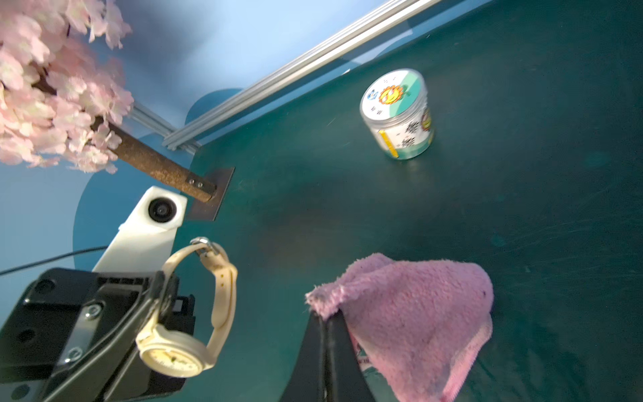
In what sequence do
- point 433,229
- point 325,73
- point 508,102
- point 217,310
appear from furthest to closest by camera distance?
point 325,73
point 508,102
point 433,229
point 217,310

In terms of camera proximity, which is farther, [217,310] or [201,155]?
[201,155]

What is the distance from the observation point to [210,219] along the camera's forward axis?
1.888 feet

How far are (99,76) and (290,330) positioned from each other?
514 mm

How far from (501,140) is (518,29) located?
0.197 meters

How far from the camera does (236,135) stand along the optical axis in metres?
0.723

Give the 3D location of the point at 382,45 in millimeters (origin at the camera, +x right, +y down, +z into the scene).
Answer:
(132, -287, 483)

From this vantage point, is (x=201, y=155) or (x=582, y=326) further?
(x=201, y=155)

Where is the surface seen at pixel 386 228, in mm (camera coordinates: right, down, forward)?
(92, 51, 318)

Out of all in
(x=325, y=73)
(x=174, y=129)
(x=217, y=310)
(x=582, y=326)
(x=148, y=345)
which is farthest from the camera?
(x=174, y=129)

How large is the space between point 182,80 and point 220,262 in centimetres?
64.5

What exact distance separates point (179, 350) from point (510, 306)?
0.276 meters

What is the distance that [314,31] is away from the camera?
1.620ft

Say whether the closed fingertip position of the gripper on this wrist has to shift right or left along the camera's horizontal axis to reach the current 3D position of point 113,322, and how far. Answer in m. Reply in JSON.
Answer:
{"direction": "left", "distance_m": 0.130}

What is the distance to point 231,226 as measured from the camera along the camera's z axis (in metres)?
0.515

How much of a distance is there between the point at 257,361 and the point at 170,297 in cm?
27.2

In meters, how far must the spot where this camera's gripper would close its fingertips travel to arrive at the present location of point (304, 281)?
0.268

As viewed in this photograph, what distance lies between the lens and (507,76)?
323 mm

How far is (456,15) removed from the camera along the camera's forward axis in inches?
16.82

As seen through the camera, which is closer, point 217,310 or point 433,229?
point 217,310

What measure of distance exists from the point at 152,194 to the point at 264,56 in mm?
460

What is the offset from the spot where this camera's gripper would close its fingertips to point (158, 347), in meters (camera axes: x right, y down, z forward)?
(-0.083, 0.024, 0.018)

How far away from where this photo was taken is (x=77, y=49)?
1.153 ft

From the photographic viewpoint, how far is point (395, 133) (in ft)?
1.003

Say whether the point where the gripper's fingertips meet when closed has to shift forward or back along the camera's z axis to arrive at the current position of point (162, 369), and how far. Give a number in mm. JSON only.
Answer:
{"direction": "forward", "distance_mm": 23}

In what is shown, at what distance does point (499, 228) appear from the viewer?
0.816ft

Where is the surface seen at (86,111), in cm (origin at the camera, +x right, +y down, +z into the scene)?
(-40.9, -12.5, 39.1)
